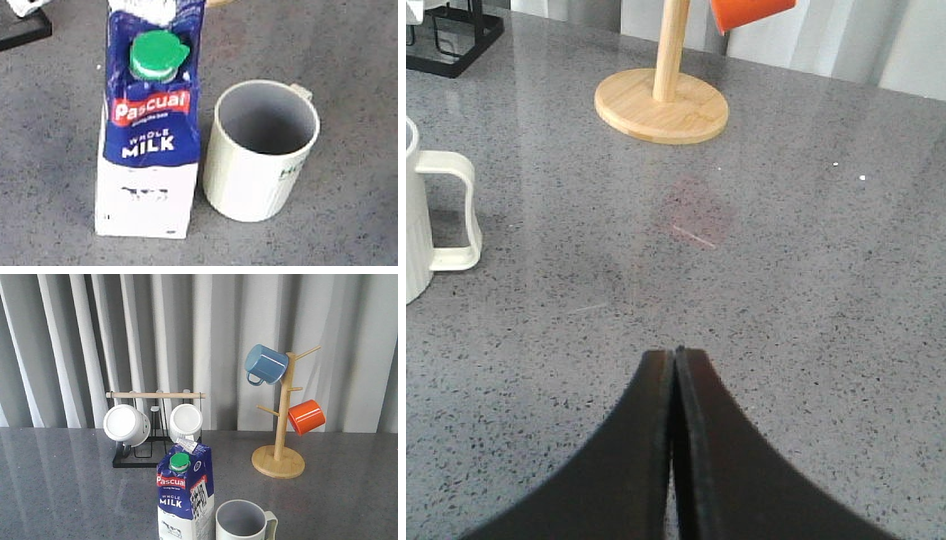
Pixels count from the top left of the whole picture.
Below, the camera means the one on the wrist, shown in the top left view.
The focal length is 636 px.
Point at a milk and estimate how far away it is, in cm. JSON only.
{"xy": [148, 116], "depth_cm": 41.4}
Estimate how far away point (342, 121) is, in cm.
62.3
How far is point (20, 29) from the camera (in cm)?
66.5
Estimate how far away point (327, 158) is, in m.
0.595
